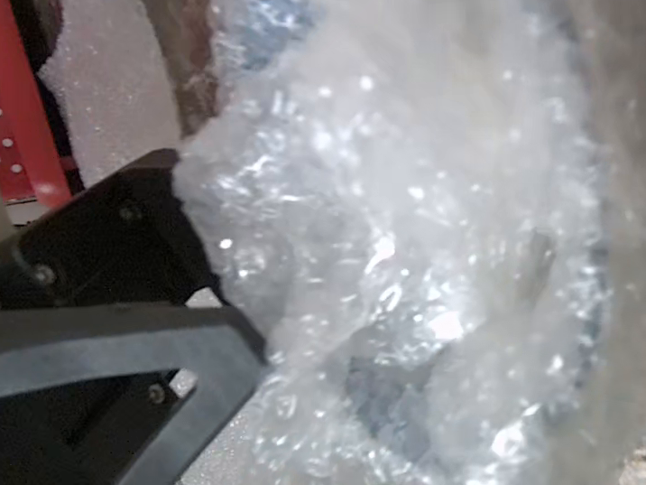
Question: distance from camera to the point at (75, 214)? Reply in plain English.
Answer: I'd say 22 cm.

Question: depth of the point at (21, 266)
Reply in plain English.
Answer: It's roughly 20 cm from the lens.

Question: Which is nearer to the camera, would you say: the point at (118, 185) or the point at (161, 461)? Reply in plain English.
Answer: I'd say the point at (161, 461).

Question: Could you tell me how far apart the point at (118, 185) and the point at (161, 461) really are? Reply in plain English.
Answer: It's about 11 cm.

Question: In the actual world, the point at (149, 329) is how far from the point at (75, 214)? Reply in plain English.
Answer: Roughly 9 cm in a straight line.

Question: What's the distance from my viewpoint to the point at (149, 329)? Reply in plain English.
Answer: Depth: 14 cm.

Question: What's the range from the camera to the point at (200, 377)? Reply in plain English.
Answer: Roughly 14 cm.

